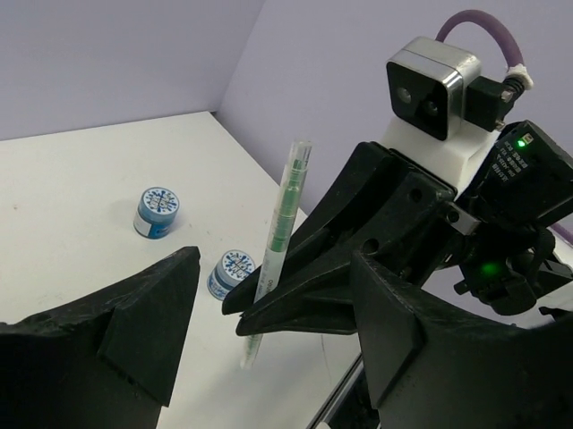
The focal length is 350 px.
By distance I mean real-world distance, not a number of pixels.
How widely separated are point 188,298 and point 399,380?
84 mm

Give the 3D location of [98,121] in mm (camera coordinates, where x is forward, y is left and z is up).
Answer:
(724, 391, 199)

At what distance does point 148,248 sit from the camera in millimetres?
607

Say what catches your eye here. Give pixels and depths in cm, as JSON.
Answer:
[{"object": "pen", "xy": [284, 214], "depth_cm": 15.2}]

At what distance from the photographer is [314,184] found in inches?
34.80

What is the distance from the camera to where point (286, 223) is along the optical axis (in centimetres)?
15.4

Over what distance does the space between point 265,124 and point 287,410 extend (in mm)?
657

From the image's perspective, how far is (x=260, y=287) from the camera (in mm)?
178

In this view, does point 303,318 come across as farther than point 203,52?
No

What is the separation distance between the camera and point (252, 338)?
0.658 feet

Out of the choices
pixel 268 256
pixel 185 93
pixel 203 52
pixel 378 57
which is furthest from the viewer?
pixel 185 93

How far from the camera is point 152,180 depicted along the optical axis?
71.0 centimetres

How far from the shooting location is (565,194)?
209mm

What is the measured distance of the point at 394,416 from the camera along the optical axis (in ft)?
0.289

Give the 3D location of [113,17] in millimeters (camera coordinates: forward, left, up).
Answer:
(578, 288, 333)

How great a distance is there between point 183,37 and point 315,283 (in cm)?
70.5

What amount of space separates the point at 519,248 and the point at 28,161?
72.0 centimetres

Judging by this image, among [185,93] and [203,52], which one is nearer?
[203,52]
